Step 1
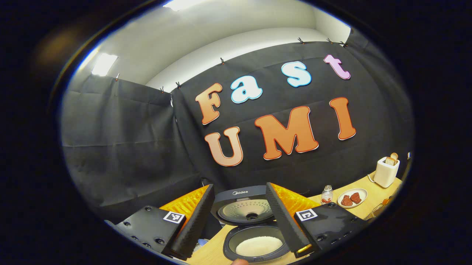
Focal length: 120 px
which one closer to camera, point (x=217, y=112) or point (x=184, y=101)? point (x=217, y=112)
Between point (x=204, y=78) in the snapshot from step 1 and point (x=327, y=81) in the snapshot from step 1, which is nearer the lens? point (x=327, y=81) in the snapshot from step 1
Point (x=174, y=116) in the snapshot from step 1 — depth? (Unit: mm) 1089mm
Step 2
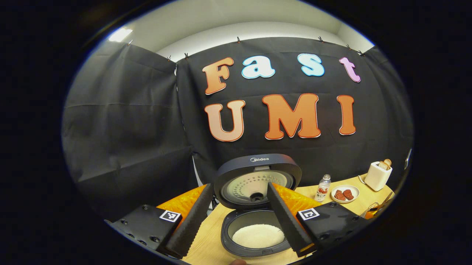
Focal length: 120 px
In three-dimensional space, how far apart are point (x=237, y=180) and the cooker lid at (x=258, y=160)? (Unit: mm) 101mm
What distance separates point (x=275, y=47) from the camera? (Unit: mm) 658mm
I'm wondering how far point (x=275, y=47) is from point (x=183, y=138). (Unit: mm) 1154mm
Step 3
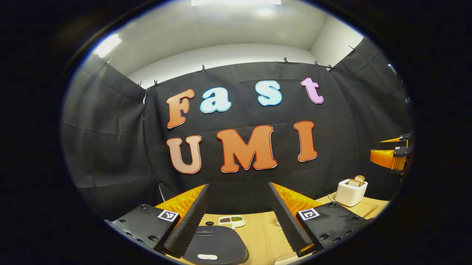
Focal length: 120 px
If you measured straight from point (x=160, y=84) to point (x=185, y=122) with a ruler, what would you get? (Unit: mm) 684mm
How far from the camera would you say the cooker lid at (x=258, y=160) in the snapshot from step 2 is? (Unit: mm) 244mm
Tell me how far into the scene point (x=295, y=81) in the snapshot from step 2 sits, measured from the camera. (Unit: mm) 640mm
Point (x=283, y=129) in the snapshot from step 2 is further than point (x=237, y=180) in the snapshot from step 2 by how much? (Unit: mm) 411mm
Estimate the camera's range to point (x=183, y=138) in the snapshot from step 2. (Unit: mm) 953mm
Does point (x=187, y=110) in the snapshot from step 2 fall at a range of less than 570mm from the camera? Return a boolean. false
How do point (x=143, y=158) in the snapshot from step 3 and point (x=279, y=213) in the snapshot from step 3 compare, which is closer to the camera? point (x=279, y=213) in the snapshot from step 3
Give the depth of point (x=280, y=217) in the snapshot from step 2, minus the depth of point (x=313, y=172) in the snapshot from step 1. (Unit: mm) -540mm
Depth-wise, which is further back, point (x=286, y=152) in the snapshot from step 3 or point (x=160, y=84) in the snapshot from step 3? point (x=160, y=84) in the snapshot from step 3
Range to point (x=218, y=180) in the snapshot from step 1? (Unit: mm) 1008mm
